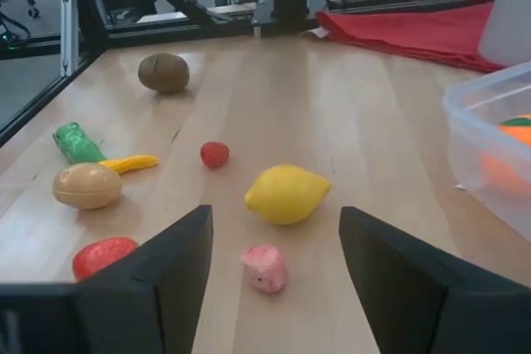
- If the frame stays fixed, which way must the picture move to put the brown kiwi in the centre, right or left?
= right
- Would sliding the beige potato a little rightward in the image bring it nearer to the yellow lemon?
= yes
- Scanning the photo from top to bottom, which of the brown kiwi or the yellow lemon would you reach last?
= the yellow lemon
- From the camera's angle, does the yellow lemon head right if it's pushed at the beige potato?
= no
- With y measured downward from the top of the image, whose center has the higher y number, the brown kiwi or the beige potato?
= the beige potato
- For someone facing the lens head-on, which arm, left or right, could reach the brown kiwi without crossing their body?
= right
